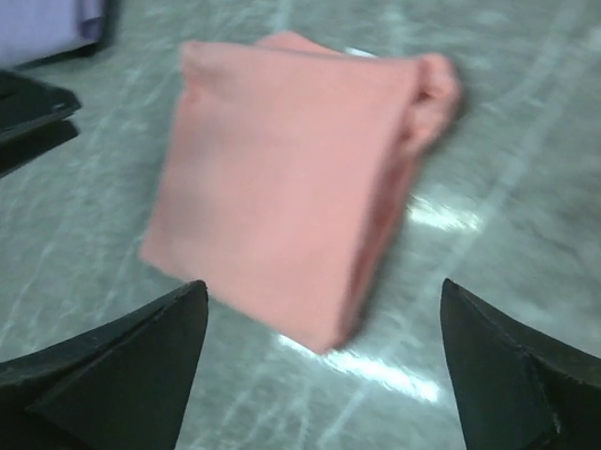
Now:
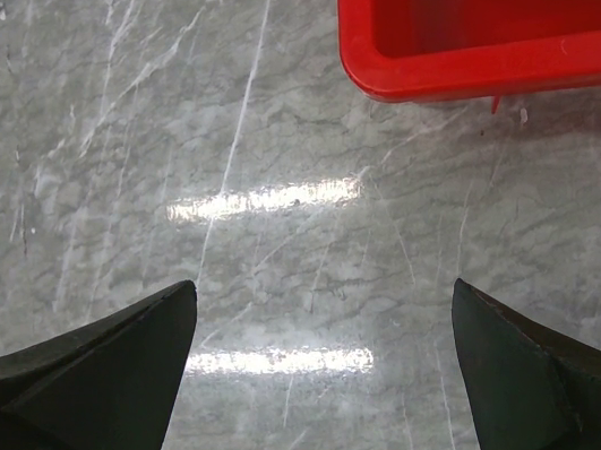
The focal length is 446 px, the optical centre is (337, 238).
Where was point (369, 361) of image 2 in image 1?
out of view
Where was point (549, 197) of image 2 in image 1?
out of view
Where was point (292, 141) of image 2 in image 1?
[524, 250]
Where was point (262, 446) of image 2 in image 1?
out of view
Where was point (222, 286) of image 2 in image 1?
[420, 344]
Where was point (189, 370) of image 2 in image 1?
[368, 398]
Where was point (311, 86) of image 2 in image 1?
[557, 210]
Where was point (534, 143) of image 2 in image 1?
out of view
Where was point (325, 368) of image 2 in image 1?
hidden
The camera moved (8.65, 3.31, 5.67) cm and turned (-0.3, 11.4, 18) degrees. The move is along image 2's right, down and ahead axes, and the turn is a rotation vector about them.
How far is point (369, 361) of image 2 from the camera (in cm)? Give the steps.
In image 1: out of view, so can't triangulate
Depth by eye: about 24.7 cm
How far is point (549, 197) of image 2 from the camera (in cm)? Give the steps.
In image 1: out of view, so can't triangulate
Depth by eye: about 22.0 cm
